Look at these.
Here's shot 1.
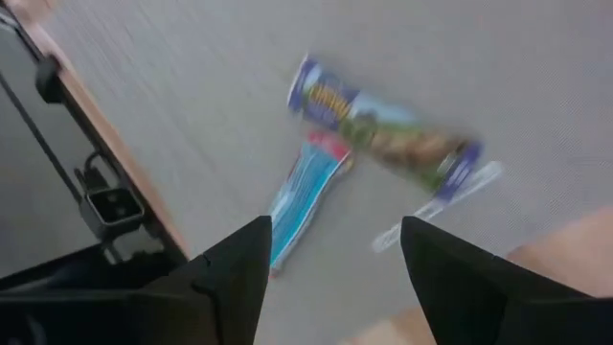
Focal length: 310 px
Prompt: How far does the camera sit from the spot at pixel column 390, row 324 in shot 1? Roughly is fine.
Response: Around 24 cm

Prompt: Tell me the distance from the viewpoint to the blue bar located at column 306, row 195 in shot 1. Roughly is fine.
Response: Around 24 cm

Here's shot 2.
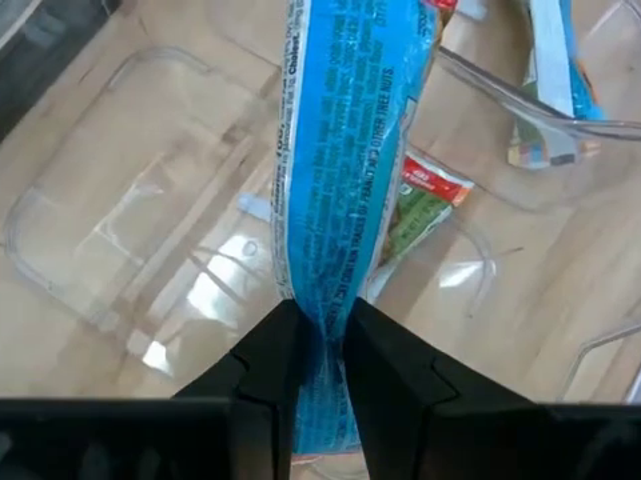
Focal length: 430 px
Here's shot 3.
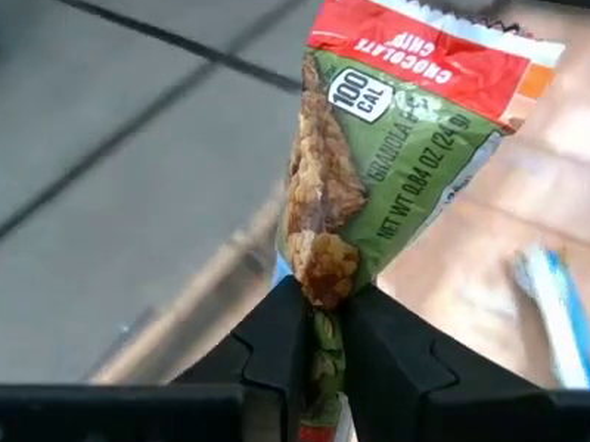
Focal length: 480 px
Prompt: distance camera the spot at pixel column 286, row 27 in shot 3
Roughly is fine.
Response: Around 220 cm

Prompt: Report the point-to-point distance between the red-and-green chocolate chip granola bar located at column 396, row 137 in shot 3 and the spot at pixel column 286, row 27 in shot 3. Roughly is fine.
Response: Around 229 cm

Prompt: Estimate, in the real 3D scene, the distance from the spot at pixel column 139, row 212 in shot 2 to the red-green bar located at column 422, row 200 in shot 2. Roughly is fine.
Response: Around 14 cm

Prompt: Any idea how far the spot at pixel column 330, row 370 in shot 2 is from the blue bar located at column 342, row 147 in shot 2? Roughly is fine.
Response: Around 5 cm

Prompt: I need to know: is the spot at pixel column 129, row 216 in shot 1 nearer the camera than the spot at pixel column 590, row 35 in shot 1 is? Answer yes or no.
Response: No

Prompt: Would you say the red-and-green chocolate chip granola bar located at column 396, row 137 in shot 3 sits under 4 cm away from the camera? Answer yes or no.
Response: No

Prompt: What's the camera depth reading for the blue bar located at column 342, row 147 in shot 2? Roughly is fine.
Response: Around 8 cm

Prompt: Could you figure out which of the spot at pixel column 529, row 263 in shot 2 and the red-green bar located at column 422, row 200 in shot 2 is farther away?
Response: The spot at pixel column 529, row 263 in shot 2

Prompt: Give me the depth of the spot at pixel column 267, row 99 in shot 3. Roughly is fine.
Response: Around 189 cm

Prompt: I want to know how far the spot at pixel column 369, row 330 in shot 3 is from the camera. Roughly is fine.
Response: Around 8 cm

